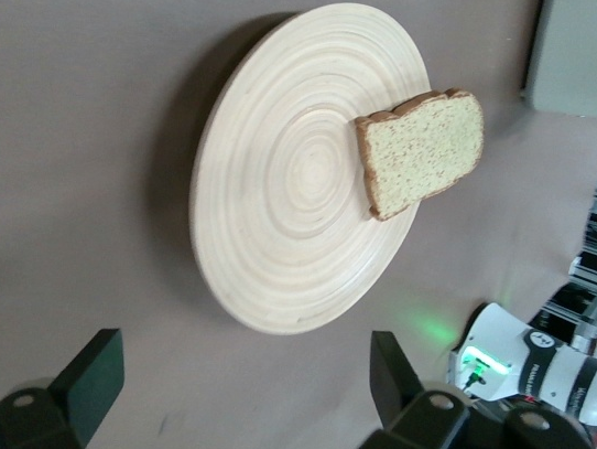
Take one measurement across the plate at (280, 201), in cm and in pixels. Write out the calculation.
Physical span ~ 28.6 cm
Edge pixels: (290, 335), (323, 7)
Span in pixels = sqrt((323 - 290)**2 + (335 - 7)**2) = 330 px
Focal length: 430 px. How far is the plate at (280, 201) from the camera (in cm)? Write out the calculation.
Distance from the camera = focal length * physical span / span in pixels = 430 * 28.6 / 330 = 37.3 cm
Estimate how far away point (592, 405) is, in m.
0.716
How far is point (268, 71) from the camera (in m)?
0.315
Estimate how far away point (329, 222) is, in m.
0.439
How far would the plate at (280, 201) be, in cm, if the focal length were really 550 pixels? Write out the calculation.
Distance from the camera = focal length * physical span / span in pixels = 550 * 28.6 / 330 = 47.7 cm
